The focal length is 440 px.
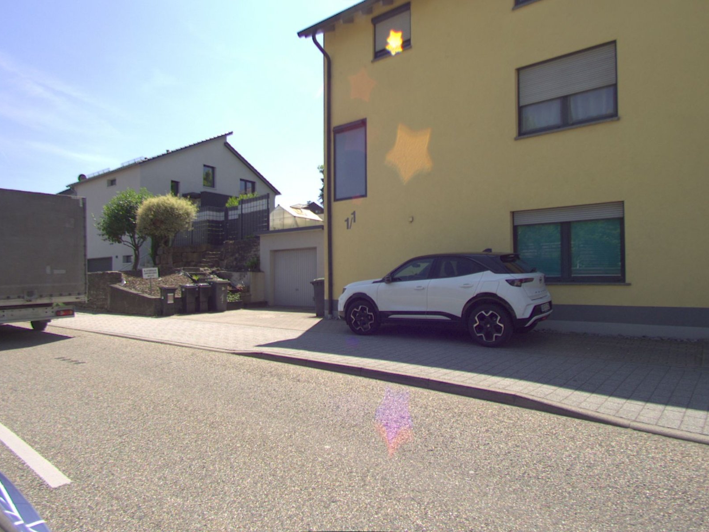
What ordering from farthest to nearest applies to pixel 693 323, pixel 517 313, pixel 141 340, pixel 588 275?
pixel 141 340
pixel 588 275
pixel 693 323
pixel 517 313

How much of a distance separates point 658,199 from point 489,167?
3.09m

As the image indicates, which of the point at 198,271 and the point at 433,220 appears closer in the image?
the point at 433,220

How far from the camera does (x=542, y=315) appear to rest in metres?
7.07

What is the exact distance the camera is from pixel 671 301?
24.4ft

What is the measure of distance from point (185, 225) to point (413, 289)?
43.9 ft

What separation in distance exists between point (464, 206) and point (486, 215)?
54 cm

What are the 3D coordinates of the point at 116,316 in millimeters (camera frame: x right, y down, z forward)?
(-7812, 1617, 14437)

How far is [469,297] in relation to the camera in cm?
726

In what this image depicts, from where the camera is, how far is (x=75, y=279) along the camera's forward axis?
9693 millimetres

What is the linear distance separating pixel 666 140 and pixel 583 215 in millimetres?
1720

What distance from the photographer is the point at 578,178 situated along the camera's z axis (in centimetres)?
836

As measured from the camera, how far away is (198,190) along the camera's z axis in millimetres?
29212

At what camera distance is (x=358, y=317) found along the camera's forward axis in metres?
8.63

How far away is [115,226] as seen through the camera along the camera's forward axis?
18969mm

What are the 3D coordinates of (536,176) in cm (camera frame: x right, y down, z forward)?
(361, -172, 879)

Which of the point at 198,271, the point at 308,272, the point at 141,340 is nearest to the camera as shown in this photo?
the point at 141,340

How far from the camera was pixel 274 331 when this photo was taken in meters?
9.67

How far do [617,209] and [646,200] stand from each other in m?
0.50

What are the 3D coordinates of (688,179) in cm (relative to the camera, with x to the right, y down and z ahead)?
(552, -139, 735)

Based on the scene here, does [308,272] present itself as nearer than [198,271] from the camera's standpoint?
Yes

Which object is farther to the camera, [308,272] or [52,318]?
[308,272]

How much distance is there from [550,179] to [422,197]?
2774 millimetres
